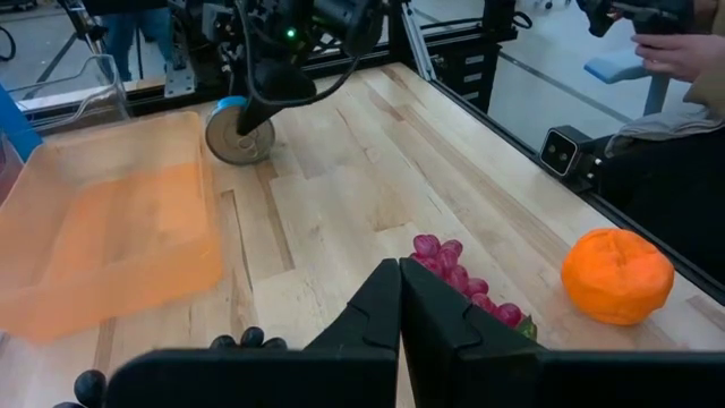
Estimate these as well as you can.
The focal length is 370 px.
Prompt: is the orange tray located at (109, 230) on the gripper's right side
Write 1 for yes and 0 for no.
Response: 0

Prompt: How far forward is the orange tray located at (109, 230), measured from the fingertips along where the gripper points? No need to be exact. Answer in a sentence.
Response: It's 281 mm.

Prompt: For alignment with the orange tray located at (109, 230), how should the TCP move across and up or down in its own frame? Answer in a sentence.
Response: Shift 302 mm to the left and 110 mm down.

